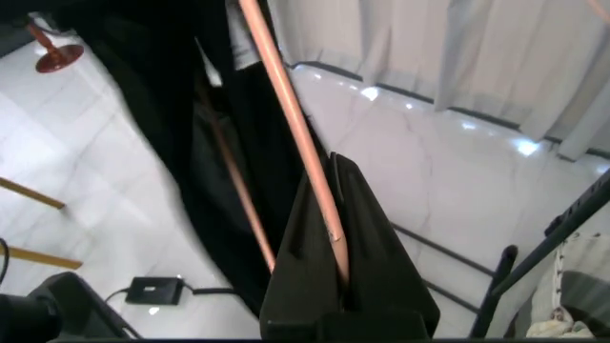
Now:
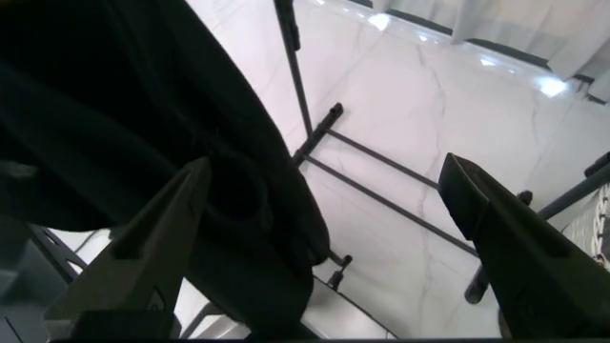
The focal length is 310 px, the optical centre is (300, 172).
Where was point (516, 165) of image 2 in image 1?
[500, 220]
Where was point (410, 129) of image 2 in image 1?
[402, 189]
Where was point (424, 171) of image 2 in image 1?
[416, 228]
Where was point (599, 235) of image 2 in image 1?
[557, 290]
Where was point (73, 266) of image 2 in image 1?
[125, 330]
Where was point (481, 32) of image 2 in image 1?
[459, 102]
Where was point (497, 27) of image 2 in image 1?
[472, 97]
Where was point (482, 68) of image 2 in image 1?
[464, 131]
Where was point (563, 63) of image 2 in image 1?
[532, 127]
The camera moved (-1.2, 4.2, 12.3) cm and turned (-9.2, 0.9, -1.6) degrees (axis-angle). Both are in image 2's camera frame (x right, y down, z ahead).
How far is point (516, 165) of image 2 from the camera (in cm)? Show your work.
Match in image 1: (500, 220)
Lens distortion: small
With the camera's turn undone = (500, 220) rotated by (9.2, -0.9, 1.6) degrees = (490, 175)
Disparity in x = 490 − 516 = -26 px
Pixels from centre = 490 − 300 = 190 px
Depth = (focal length × move right − pixels from centre × move ahead) / disparity = (310 × (-1.2) − 190 × 12.3) / (-26) = (-372 − 2337) / (-26) = -2709 / (-26) = 104.2 cm
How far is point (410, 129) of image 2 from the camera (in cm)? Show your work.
Match in image 1: (402, 189)
Lens distortion: small
With the camera's turn undone = (402, 189) rotated by (9.2, -0.9, 1.6) degrees = (397, 142)
Disparity in x = 397 − 410 = -13 px
Pixels from centre = 397 − 300 = 97 px
Depth = (focal length × move right − pixels from centre × move ahead) / disparity = (310 × (-1.2) − 97 × 12.3) / (-13) = (-372 − 1193.1) / (-13) = -1565.1 / (-13) = 120.4 cm
